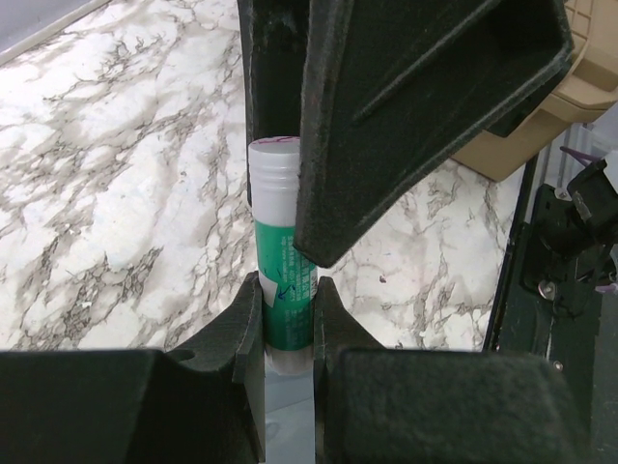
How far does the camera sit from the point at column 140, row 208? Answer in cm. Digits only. 43.6
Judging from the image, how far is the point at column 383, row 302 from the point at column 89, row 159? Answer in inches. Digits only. 15.4
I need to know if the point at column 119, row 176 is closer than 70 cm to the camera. Yes.
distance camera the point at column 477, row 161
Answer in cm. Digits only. 55.4
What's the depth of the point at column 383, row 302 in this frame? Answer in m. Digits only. 0.445
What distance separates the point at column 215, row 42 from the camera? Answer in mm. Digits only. 598
